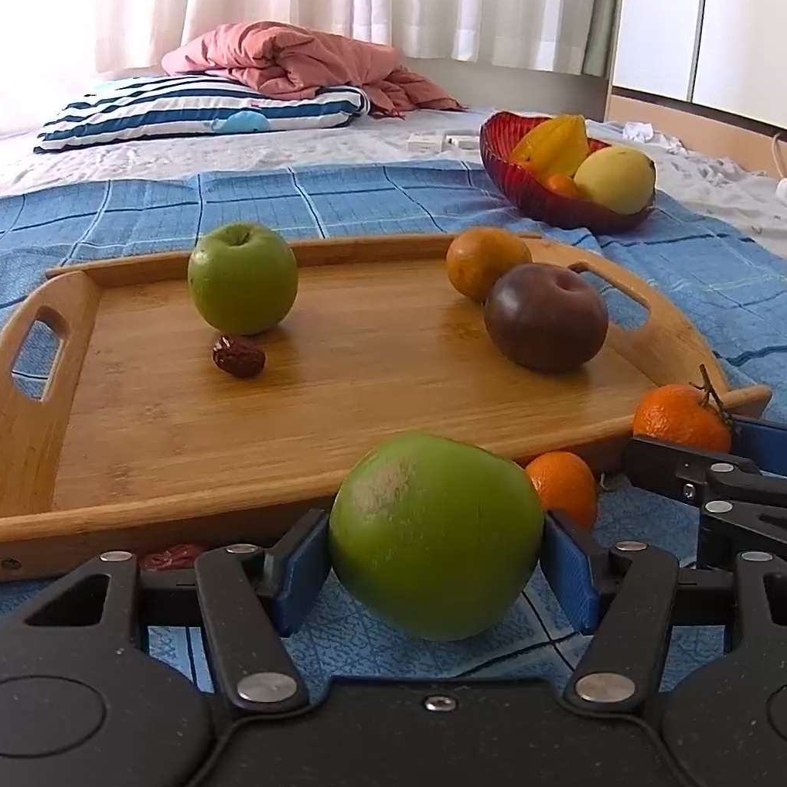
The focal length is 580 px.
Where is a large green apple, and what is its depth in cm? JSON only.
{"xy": [435, 536], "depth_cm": 12.5}
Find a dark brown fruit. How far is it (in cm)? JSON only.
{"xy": [543, 327], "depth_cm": 28.6}
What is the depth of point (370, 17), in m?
1.470
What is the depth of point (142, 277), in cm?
35.4
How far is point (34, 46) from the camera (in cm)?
112.5
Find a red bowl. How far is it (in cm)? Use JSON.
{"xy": [559, 207], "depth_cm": 57.3}
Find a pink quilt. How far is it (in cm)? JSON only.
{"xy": [288, 60], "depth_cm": 102.7}
